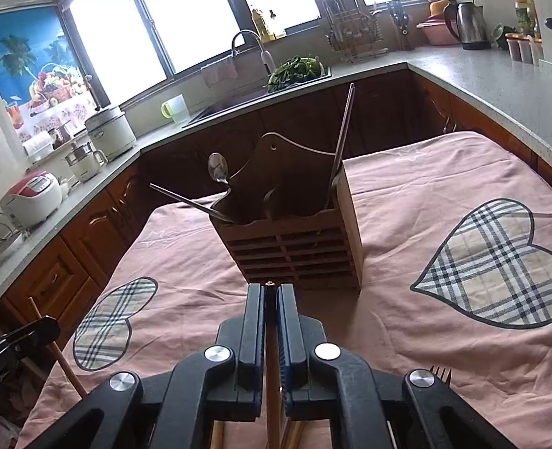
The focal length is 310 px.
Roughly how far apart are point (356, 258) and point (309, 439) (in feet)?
0.65

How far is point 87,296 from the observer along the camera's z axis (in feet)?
3.53

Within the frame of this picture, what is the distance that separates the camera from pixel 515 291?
0.795 feet

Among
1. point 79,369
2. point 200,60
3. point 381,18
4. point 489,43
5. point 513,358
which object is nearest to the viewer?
point 513,358

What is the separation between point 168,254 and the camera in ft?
1.87

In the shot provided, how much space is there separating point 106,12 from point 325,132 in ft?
6.55

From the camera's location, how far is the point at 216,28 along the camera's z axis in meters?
1.77

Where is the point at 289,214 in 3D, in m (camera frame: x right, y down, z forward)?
(0.014, -0.010, 0.327)

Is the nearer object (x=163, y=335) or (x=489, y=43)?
(x=163, y=335)

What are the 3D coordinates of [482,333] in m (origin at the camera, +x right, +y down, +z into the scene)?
(0.195, 0.104, 0.232)

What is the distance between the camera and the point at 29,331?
152 millimetres

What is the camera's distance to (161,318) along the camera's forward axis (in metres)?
0.41

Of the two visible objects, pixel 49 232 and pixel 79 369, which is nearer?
pixel 79 369

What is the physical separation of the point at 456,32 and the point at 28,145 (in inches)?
92.05

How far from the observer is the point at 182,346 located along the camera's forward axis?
0.36 m

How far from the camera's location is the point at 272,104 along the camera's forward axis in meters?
1.30

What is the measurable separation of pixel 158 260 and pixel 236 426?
15.01 inches

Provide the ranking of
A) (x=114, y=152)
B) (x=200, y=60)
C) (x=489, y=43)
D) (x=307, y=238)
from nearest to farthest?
(x=307, y=238), (x=489, y=43), (x=114, y=152), (x=200, y=60)

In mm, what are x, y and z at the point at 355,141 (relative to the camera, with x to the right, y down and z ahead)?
(367, -375, 1351)

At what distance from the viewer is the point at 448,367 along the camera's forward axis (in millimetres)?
224

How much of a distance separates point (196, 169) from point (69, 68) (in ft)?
5.00

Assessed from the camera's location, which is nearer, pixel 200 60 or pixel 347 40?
pixel 347 40

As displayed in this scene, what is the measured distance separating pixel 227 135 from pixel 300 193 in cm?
117.5
